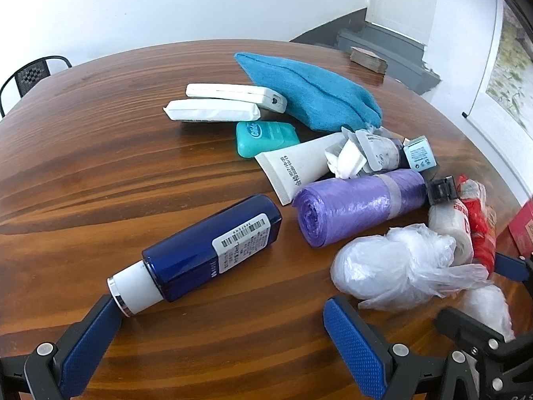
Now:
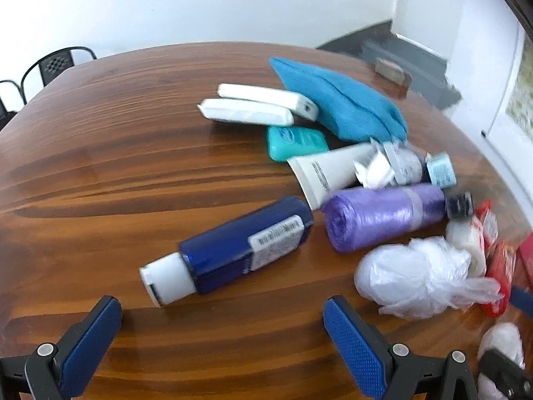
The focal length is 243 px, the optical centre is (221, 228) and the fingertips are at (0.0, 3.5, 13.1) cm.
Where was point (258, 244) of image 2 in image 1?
[221, 246]
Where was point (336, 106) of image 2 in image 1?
[305, 97]
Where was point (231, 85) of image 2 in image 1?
[198, 84]
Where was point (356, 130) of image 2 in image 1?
[328, 120]
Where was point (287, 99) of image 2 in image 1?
[253, 94]
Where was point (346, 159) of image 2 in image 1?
[318, 150]
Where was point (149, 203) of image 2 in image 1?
[121, 211]
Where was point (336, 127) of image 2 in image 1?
[307, 119]
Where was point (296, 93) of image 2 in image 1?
[262, 87]
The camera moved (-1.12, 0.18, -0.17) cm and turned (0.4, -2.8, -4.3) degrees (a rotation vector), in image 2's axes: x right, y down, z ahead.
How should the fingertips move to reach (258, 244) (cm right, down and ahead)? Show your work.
Same point in image 1: (221, 246)
Lens distortion: small
Corrected for the turn = (221, 246) rotated by (-0.4, 2.8, 4.3) degrees = (231, 248)
Parallax in x = 231 − 258 = -27 px
Pixels from centre = 231 − 221 = 10 px
Depth = (focal length × move right − pixels from centre × move ahead) / parallax = (243 × (-1.12) − 10 × (-0.17)) / (-27) = (-272.16 − (-1.7)) / (-27) = -270.46 / (-27) = 10.0 cm
Right of the camera = (x − centre x) × depth / focal length = (258 − 221) × 10.0 / 243 = 1.5 cm
Down from the camera = (y − centre y) × depth / focal length = (244 − 228) × 10.0 / 243 = 0.7 cm
From the fingertips = (right, down, depth) − fingertips = (1.5, 0.7, 10.0) − (0.0, 3.5, 13.1) = (1.5, -2.8, -3.1) cm
Is that point where the fingertips would close? no
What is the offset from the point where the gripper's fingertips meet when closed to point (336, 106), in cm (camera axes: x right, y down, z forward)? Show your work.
Same point in image 1: (305, 97)
Lens distortion: too large to triangulate
Estimated depth ≈ 17.1 cm
Right of the camera ≈ 9.7 cm
Down from the camera ≈ -10.3 cm
From the fingertips = (right, down, depth) − fingertips = (9.7, -10.3, 17.1) − (0.0, 3.5, 13.1) = (9.7, -13.8, 4.0) cm
Is that point where the fingertips would close? no
